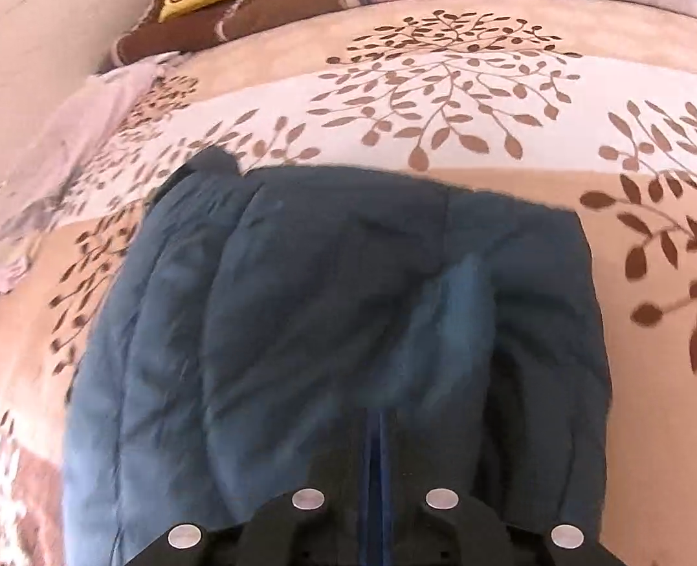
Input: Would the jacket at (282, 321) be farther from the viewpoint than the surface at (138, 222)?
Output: No.
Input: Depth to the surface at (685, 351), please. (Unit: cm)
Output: 19.1 centimetres.
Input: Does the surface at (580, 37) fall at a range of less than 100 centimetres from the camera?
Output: Yes.
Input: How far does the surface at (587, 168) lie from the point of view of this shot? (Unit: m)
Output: 0.296 metres.
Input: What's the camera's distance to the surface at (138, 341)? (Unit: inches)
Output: 6.2 inches.
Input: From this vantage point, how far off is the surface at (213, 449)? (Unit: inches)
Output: 4.9 inches.
